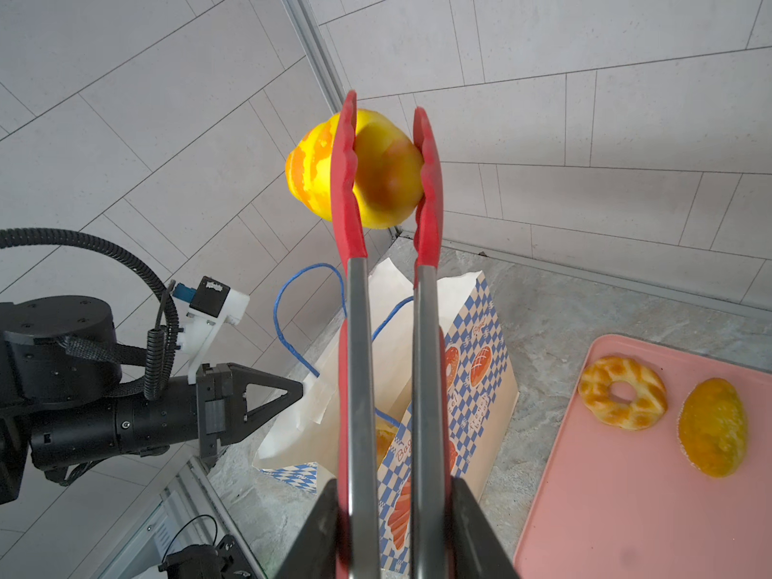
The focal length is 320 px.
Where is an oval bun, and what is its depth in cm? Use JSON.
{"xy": [712, 426], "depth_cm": 38.0}
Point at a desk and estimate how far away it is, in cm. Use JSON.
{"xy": [575, 310], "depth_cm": 58.9}
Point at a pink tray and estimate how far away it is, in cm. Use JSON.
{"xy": [651, 501], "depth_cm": 40.2}
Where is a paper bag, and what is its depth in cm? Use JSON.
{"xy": [480, 351], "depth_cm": 39.3}
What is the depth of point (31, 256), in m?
0.470
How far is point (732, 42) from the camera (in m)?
0.336
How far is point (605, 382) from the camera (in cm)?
47.8
